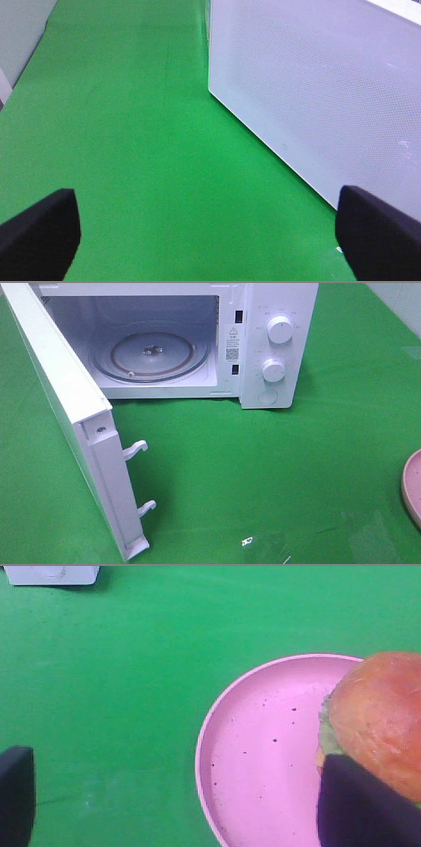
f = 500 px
Q: distance from fingertips to the burger @ (x=409, y=733)? No need to be exact.
A: approx. 23 centimeters
